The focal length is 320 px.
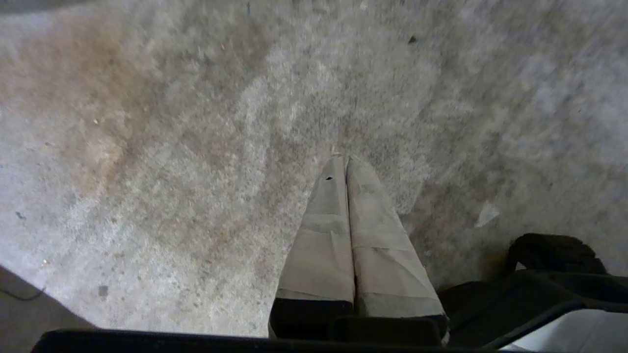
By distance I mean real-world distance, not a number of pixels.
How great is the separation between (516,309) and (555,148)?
310mm

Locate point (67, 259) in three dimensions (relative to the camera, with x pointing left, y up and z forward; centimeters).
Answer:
(43.3, -13.6, 55.4)

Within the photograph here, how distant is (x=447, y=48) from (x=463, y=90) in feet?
0.222

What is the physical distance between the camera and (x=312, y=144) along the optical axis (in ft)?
1.648

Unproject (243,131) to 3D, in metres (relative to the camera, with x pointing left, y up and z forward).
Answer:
(0.111, 0.080, 0.503)

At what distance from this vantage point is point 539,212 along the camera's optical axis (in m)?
0.508

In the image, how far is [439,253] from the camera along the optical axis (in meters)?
0.527

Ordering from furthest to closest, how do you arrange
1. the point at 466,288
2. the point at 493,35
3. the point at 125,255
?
the point at 125,255 > the point at 466,288 > the point at 493,35

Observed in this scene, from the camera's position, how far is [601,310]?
0.901 feet

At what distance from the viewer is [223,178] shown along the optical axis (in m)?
0.517

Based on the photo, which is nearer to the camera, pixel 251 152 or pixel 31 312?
pixel 251 152

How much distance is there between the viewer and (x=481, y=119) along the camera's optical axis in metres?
0.486

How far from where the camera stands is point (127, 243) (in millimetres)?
545

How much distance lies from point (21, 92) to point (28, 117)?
40 millimetres

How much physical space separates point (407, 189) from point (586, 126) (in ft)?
0.938

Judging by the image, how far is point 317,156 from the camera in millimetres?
505

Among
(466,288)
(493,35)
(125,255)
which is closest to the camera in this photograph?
(493,35)

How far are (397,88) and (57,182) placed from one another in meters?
0.578

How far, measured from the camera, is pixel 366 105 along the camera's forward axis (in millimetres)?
489

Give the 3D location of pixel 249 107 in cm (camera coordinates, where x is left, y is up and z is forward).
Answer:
(10.0, 11.6, 49.6)

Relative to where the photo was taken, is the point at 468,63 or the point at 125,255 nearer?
the point at 468,63

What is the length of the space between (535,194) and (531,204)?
17 millimetres

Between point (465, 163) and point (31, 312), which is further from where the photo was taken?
point (31, 312)
